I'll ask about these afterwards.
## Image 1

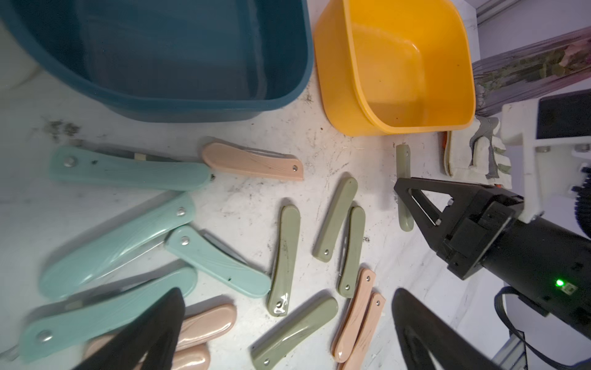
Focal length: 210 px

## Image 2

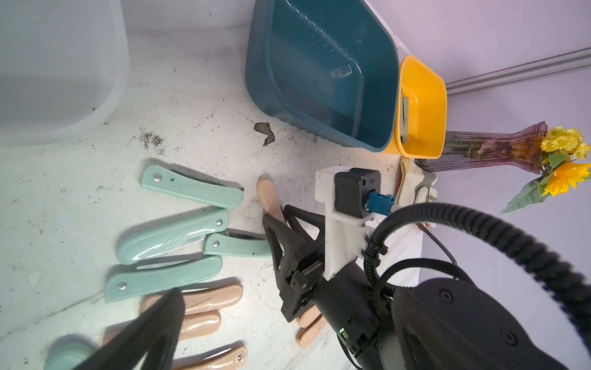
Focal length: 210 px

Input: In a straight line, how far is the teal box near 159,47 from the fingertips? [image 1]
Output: around 0.198 m
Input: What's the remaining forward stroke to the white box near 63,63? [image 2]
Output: around 0.110 m
